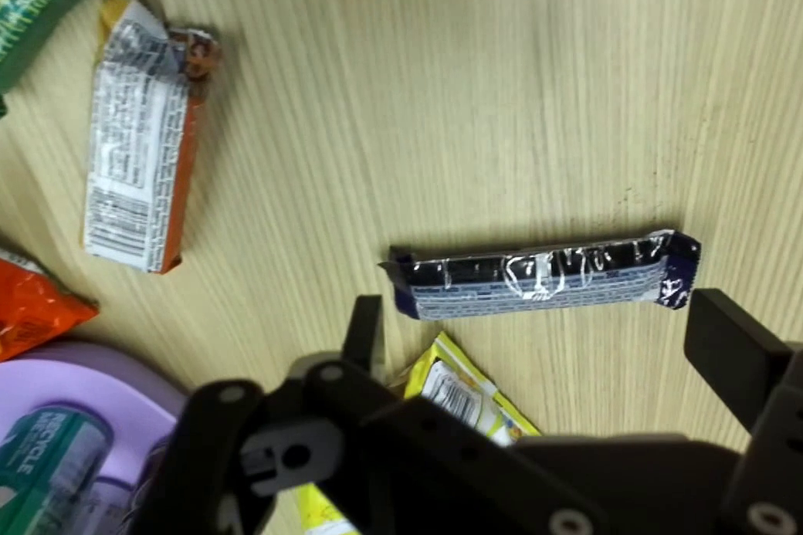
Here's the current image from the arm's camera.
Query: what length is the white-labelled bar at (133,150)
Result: The estimate for the length of the white-labelled bar at (133,150) is 4.5 inches.
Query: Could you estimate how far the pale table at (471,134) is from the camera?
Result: The range from the camera to the pale table is 10.4 inches.
